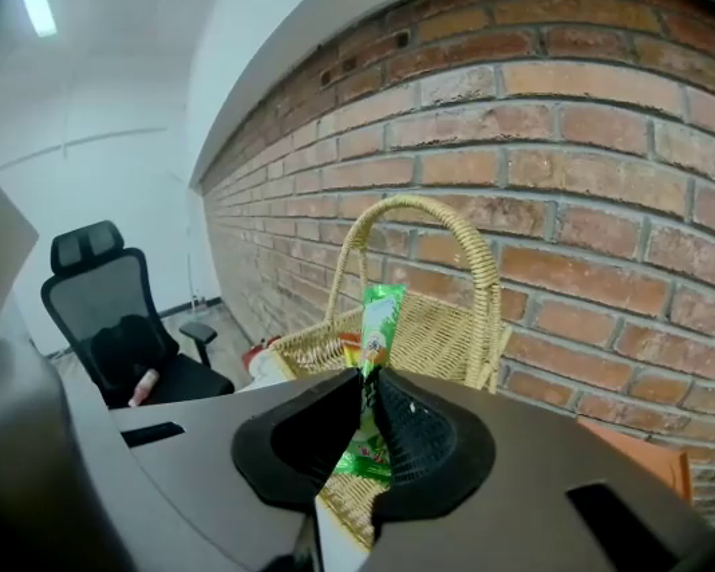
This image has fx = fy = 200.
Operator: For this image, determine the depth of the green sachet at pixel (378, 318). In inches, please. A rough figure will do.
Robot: About 5 inches
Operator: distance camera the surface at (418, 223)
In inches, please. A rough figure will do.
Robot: About 11 inches
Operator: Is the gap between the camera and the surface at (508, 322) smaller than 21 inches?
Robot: Yes
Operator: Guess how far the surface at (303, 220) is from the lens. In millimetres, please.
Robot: About 509 millimetres
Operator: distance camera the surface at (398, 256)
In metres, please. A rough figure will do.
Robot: About 0.34 metres
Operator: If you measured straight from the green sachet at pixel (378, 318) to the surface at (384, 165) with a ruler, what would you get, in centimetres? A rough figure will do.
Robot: About 28 centimetres
